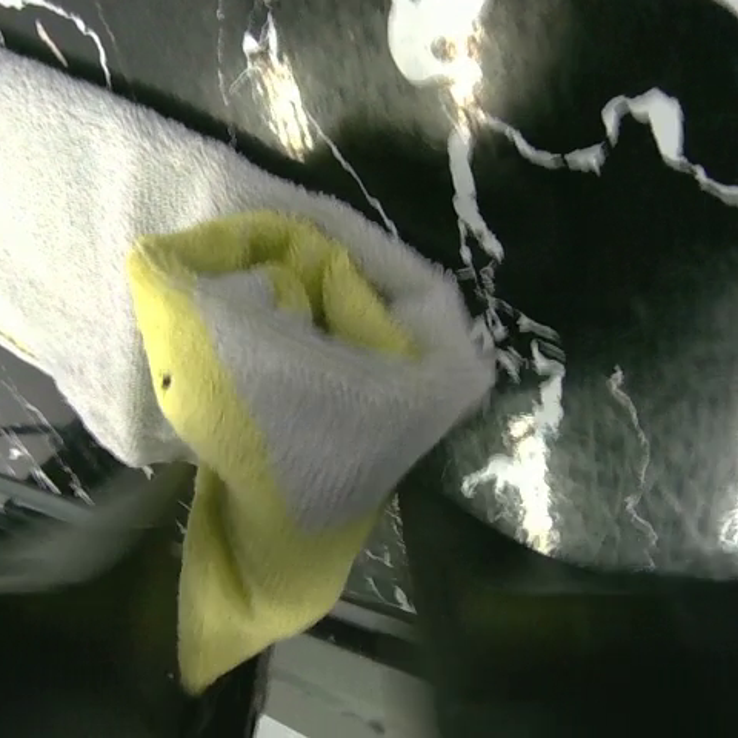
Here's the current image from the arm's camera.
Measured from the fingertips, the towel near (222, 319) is 2.2 in away.
